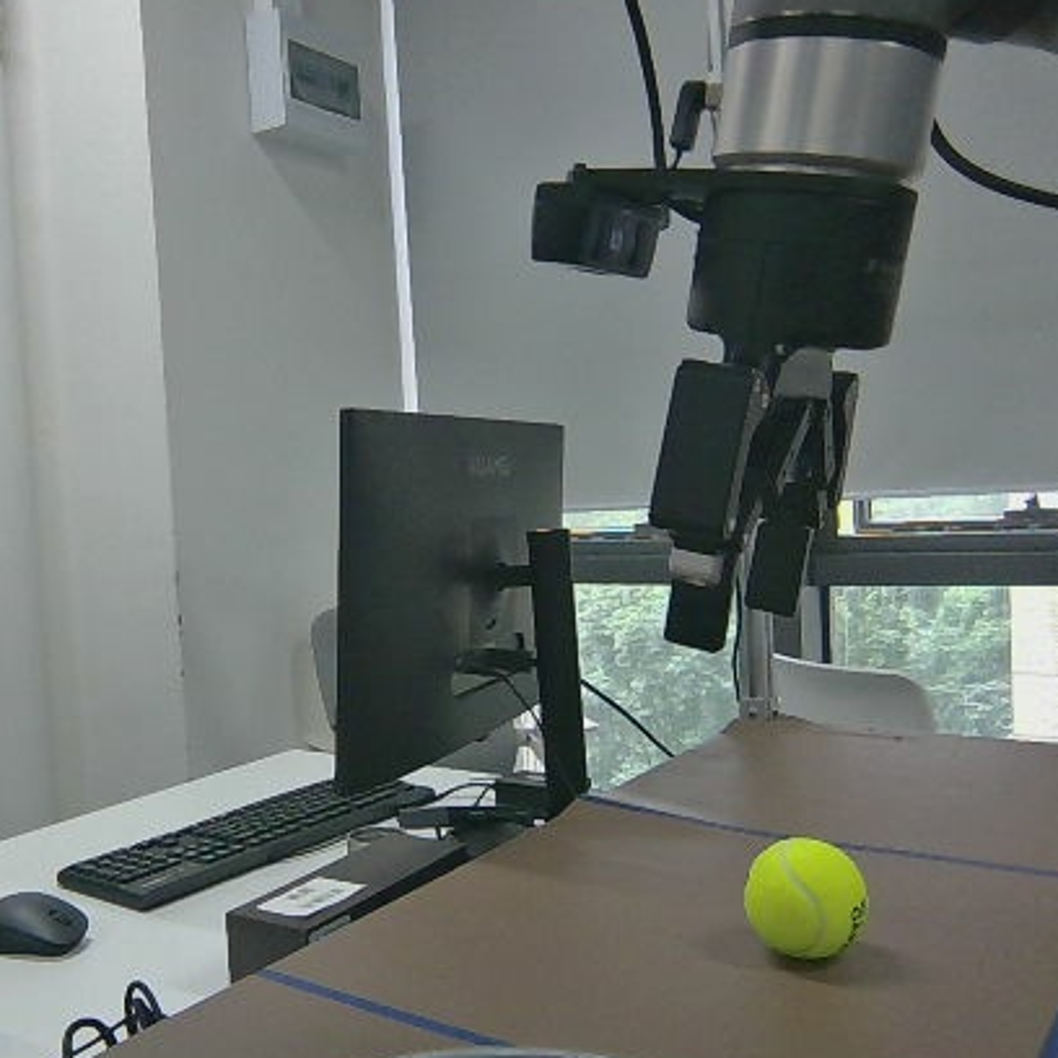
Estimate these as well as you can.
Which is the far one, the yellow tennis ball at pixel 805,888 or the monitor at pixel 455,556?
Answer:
The monitor.
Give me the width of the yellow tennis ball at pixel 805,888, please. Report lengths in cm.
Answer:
About 6.6 centimeters.
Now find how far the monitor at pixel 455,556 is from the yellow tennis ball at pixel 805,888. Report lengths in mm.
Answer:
About 507 millimeters.
